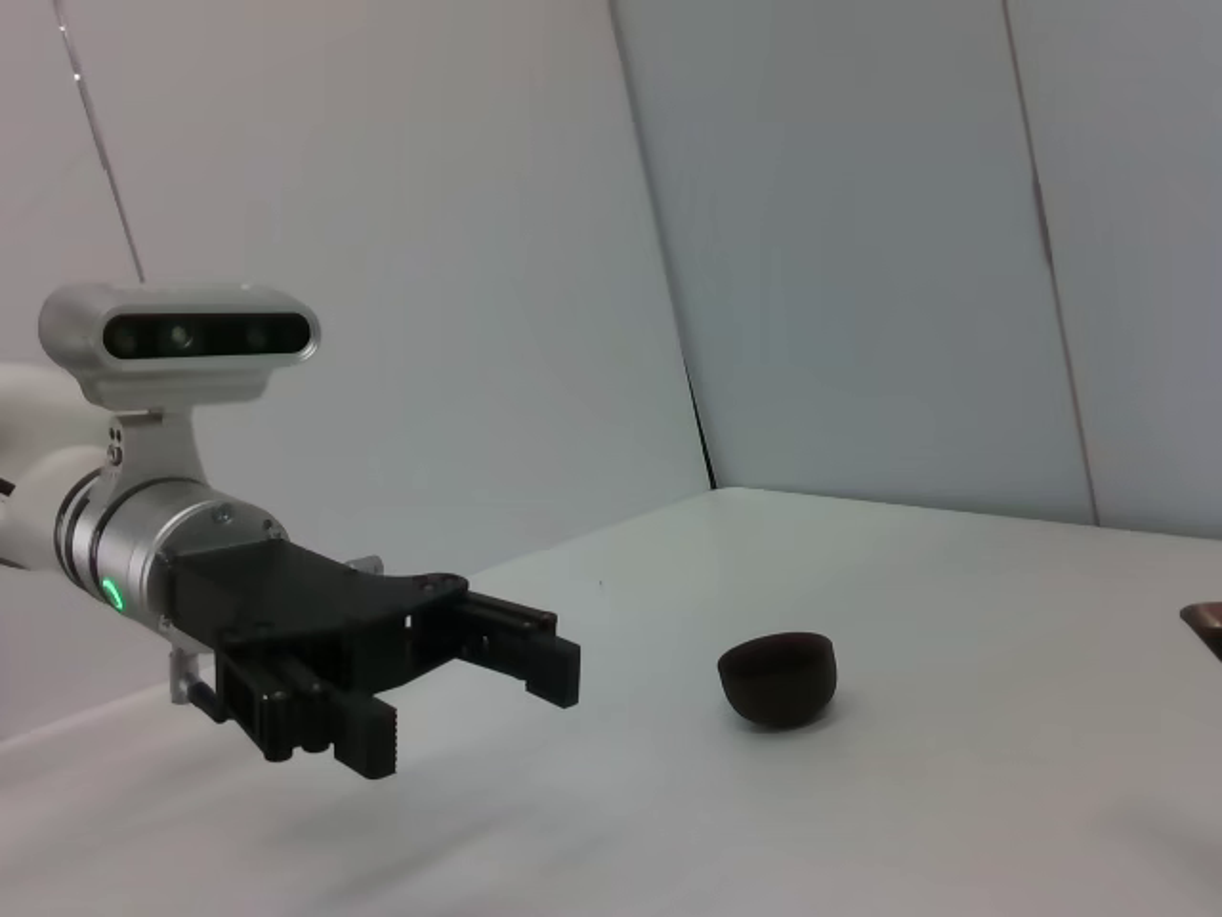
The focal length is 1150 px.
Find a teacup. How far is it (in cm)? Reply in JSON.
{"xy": [781, 677], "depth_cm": 48.5}
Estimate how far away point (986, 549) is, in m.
0.685
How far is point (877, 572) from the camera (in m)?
0.687
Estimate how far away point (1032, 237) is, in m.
0.660
